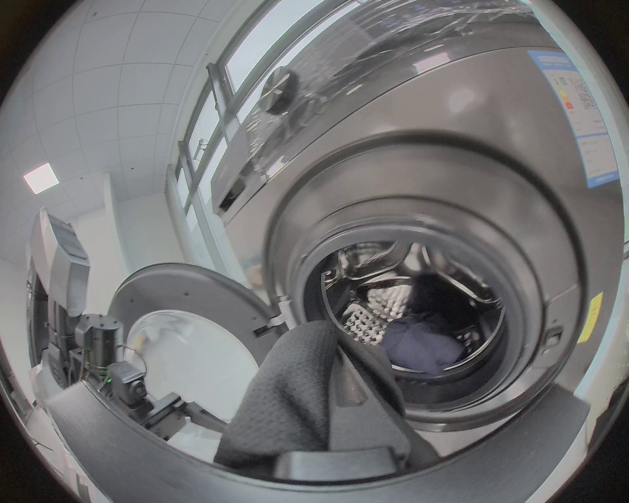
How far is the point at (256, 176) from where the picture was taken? 21.7 cm from the camera.
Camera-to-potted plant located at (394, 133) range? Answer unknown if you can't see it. unknown
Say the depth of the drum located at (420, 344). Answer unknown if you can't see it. Approximately 28.7 cm.
